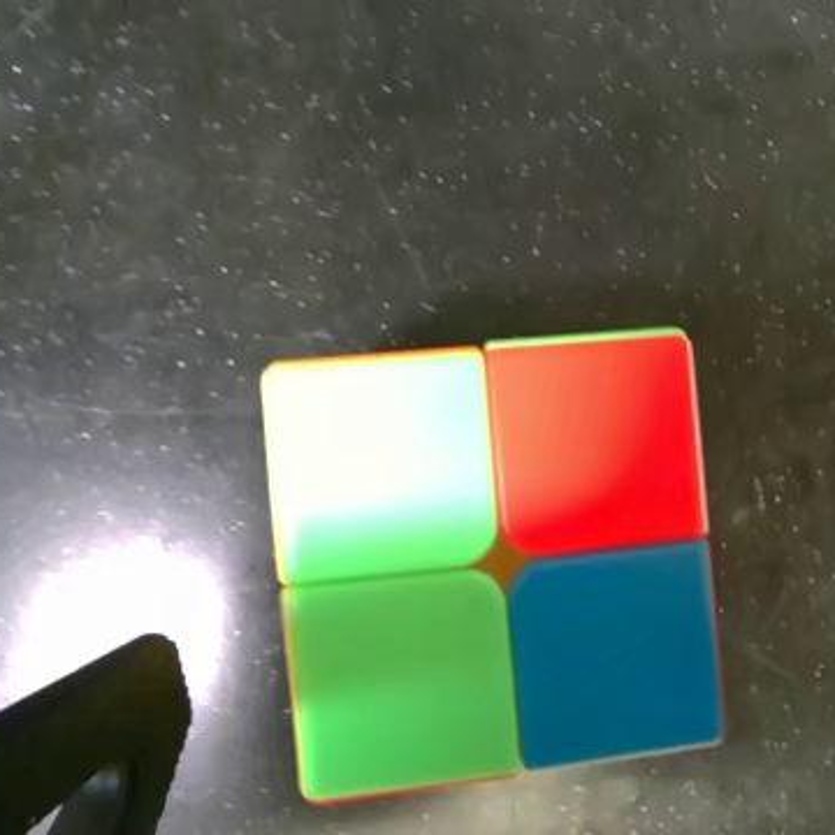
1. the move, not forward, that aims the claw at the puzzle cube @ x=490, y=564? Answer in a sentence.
Move 0.4 cm left and 1.8 cm up to align with the puzzle cube @ x=490, y=564.
